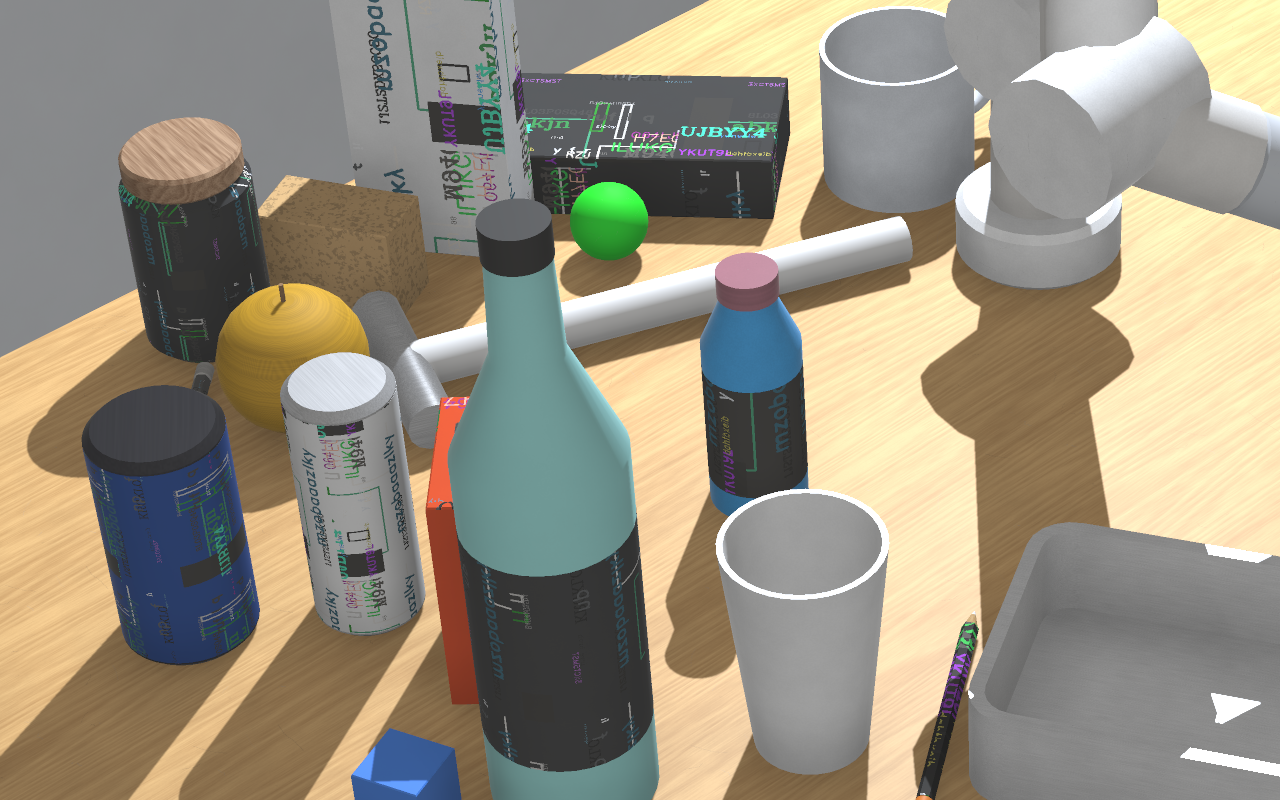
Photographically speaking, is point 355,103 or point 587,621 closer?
point 587,621

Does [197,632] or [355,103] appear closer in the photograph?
[197,632]

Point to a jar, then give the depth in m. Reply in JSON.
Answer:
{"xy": [190, 232], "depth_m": 1.675}

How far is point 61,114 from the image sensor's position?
1923mm

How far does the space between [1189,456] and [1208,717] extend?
19.3cm

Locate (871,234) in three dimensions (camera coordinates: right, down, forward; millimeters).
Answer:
(124, -89, 1742)

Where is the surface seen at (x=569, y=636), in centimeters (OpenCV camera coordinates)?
(-2.9, 9.9, 135.9)

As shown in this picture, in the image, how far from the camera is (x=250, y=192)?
1694 millimetres

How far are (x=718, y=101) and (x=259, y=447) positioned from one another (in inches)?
13.70

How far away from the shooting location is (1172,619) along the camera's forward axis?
4.942ft

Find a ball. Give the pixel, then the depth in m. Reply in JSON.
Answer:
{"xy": [609, 221], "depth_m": 1.754}

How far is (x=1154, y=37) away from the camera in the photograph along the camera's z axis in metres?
1.424

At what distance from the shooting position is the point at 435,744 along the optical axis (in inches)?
56.42

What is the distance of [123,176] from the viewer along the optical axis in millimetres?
1677

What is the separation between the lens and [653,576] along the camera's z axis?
61.66 inches

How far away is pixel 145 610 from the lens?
1515mm

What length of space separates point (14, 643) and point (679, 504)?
32.9 centimetres

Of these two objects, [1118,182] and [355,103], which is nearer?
[1118,182]

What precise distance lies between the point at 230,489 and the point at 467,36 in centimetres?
32.6
